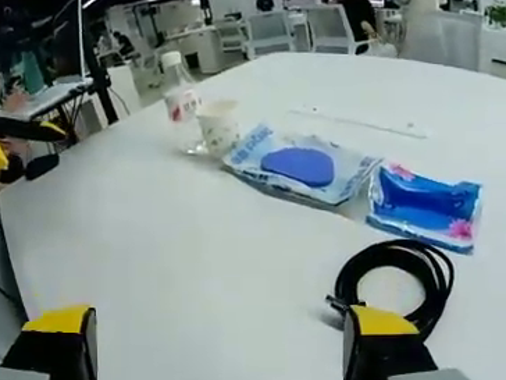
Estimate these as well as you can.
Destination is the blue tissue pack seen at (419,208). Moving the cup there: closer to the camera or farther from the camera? closer
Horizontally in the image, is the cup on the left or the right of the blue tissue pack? left
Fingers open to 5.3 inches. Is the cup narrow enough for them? yes
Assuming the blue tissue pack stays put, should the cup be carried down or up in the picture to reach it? down
